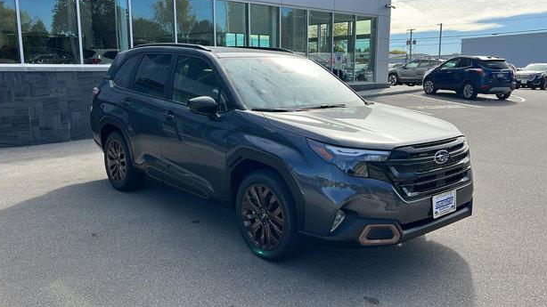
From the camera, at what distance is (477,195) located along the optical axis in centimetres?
592

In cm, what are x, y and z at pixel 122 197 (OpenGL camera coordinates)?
(-188, -55, -581)

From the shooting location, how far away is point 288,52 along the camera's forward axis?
5.40m

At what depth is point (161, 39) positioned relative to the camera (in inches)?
546

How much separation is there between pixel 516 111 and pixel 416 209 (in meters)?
13.5

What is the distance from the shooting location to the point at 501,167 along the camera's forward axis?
742 cm

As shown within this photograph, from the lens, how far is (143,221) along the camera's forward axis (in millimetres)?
4961

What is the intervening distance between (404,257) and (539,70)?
27789mm

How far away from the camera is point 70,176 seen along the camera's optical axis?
700cm

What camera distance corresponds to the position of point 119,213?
523cm

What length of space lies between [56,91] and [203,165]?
7028 mm

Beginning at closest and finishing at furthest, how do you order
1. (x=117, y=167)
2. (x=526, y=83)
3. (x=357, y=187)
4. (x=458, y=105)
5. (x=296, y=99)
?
(x=357, y=187), (x=296, y=99), (x=117, y=167), (x=458, y=105), (x=526, y=83)

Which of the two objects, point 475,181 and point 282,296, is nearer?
point 282,296

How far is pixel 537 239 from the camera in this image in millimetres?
4396

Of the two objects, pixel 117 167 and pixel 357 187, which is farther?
pixel 117 167

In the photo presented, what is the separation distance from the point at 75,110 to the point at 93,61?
84.9 inches

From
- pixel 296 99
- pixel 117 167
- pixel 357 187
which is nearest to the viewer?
pixel 357 187

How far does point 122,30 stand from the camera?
42.4 feet

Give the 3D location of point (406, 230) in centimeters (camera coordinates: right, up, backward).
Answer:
(98, -57, -342)

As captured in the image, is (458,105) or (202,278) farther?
(458,105)

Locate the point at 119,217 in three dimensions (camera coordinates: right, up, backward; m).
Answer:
(-1.67, -0.70, -5.08)

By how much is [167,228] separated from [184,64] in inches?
67.2

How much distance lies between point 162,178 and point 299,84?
181cm
